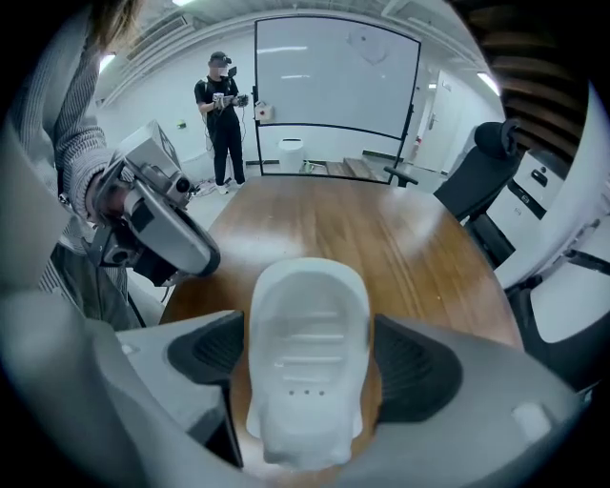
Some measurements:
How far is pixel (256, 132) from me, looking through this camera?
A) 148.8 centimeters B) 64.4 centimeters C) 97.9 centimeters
C
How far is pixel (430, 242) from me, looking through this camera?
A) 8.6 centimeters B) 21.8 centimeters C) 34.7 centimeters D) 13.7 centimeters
B
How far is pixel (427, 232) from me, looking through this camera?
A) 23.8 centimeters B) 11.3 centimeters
A
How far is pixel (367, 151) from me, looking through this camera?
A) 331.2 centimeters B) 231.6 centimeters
B
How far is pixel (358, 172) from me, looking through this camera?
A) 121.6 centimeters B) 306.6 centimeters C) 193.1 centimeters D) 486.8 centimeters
C
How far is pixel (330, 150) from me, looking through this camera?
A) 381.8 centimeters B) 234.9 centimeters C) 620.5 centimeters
B
